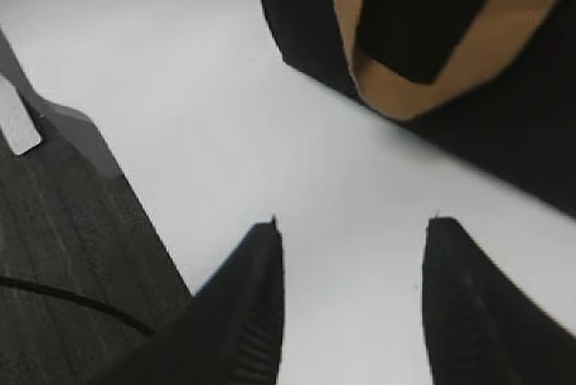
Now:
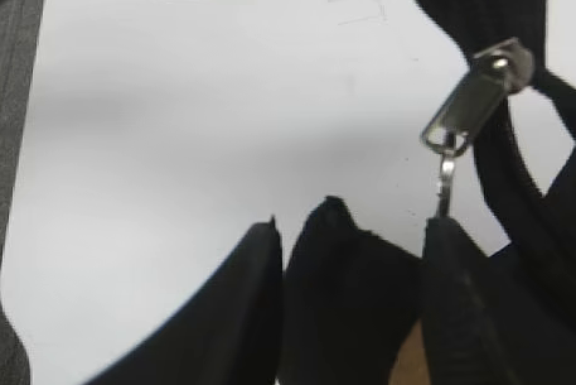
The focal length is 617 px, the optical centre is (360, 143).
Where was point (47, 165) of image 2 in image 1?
[58, 12]
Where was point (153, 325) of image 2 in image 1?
[188, 61]
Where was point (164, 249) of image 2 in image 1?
[173, 22]
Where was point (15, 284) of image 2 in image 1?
[75, 79]
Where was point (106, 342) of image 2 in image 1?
[160, 81]
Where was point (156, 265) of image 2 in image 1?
[172, 32]
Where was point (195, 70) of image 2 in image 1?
out of view
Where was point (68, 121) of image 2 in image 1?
out of view
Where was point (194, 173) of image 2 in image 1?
out of view
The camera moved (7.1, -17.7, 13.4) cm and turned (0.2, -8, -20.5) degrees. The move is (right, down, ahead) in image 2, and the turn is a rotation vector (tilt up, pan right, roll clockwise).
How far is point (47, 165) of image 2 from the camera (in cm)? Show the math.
Match in image 1: (58, 12)
Lens distortion: small
Corrected for the turn = (58, 12) rotated by (-0.2, 8, 20.5) degrees = (217, -57)
Parallax in y = -57 - 165 = -222 px
Pixels from centre = -57 - 143 = -200 px
Depth = (focal length * move down - pixels from centre * move ahead) / parallax = (617 * (-17.7) - (-200) * 13.4) / (-222) = (-10920.9 - (-2680)) / (-222) = -8240.9 / (-222) = 37.1 cm
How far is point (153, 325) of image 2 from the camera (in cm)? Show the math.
Match in image 1: (188, 61)
Lens distortion: small
Corrected for the turn = (188, 61) rotated by (-0.2, 8, 20.5) degrees = (314, 27)
Parallax in y = 27 - 325 = -298 px
Pixels from centre = 27 - 143 = -116 px
Depth = (focal length * move down - pixels from centre * move ahead) / parallax = (617 * (-17.7) - (-116) * 13.4) / (-298) = (-10920.9 - (-1554.4)) / (-298) = -9366.5 / (-298) = 31.4 cm
